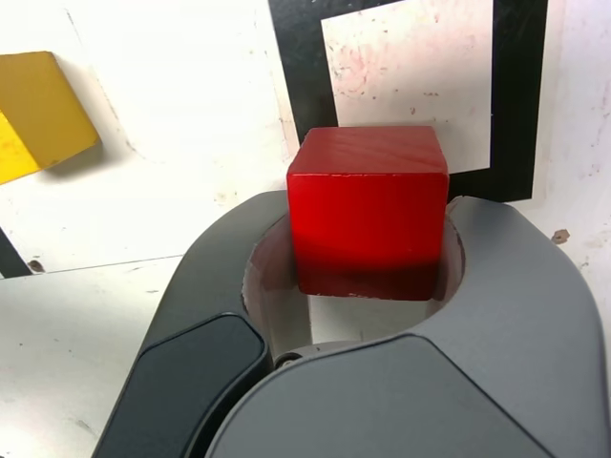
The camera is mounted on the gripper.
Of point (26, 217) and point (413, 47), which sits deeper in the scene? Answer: point (26, 217)
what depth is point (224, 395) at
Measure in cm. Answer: 6.1
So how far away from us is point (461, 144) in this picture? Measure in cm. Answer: 15.7
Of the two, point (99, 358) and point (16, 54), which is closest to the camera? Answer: point (16, 54)
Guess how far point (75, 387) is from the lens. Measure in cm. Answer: 26.4
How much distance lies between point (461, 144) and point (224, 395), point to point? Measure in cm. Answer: 14.0
